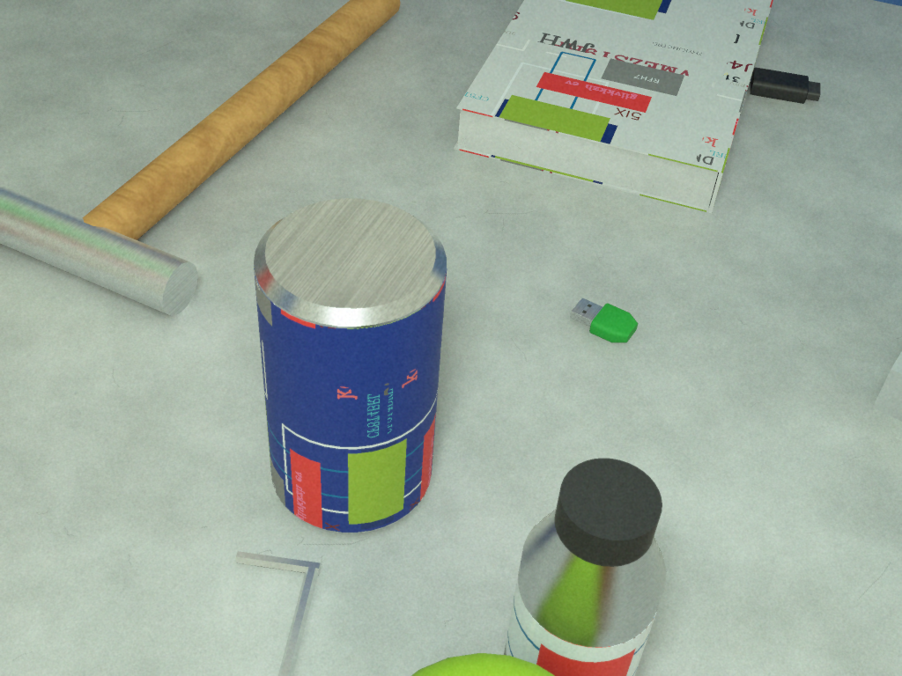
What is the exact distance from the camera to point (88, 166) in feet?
2.00

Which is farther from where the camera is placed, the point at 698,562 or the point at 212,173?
the point at 212,173

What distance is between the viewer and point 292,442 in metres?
0.42

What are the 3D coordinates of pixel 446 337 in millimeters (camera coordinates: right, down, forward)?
(-2, 0, 532)

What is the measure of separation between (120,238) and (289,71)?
0.549 feet

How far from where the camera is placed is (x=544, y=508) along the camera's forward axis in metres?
0.46

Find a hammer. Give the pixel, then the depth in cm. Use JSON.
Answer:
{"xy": [178, 174], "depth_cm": 57.3}

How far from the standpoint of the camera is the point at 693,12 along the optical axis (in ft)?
2.34

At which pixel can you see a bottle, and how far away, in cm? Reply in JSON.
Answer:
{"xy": [591, 575], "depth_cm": 33.2}

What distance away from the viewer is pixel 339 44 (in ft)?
2.22

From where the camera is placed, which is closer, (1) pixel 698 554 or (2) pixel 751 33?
(1) pixel 698 554

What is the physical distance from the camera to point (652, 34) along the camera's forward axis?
690mm

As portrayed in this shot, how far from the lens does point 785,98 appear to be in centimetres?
69.3

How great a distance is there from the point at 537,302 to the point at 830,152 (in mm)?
227

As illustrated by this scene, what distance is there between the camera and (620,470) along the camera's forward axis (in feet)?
1.11

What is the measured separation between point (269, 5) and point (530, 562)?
1.670ft

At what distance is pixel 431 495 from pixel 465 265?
146mm

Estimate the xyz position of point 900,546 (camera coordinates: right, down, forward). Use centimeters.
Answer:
(18.3, 8.5, 46.1)

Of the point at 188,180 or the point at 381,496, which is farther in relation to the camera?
the point at 188,180
